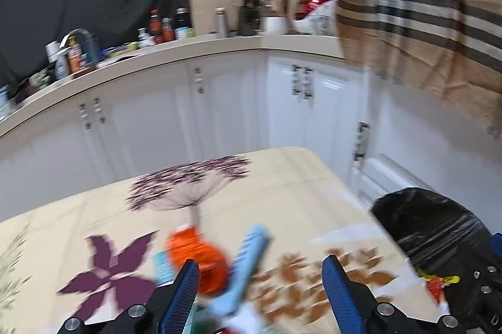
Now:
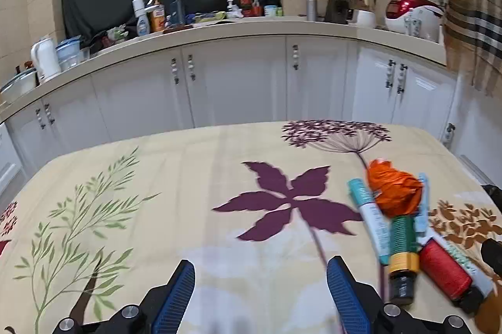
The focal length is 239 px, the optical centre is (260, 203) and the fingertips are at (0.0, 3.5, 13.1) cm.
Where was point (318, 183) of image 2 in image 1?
[138, 255]
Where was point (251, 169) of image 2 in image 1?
[92, 244]
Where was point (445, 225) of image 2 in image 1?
[279, 292]
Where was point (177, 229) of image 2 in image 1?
[36, 311]
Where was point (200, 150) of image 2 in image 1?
[63, 225]
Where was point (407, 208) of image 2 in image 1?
[210, 285]
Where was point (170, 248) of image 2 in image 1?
[32, 328]
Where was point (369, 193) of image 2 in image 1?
[173, 268]
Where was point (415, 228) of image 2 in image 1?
[211, 313]
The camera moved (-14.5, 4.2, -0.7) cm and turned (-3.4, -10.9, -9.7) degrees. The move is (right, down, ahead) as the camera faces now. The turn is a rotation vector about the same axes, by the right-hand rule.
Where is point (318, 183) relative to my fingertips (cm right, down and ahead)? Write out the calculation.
Match in image 1: (138, 255)
Lens distortion: too large to triangulate
Depth by eye ≈ 24.0 cm
Right of the camera ≈ 6.0 cm
Down from the camera ≈ -2.1 cm
From the fingertips = (right, down, depth) − fingertips = (6.0, -2.1, 24.0) − (0.0, 3.5, 13.1) = (6.0, -5.6, 10.9) cm
Is that point where the fingertips would close? no
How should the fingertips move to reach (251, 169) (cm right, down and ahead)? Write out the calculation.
Match in image 1: (92, 244)
Lens distortion: too large to triangulate
Depth by eye ≈ 26.3 cm
Right of the camera = (x − centre x) × depth / focal length = (251 − 260) × 26.3 / 239 = -1.0 cm
Down from the camera = (y − centre y) × depth / focal length = (169 − 203) × 26.3 / 239 = -3.7 cm
From the fingertips = (right, down, depth) − fingertips = (-1.0, -3.7, 26.3) − (0.0, 3.5, 13.1) = (-1.0, -7.2, 13.2) cm
Is that point where the fingertips would close? no
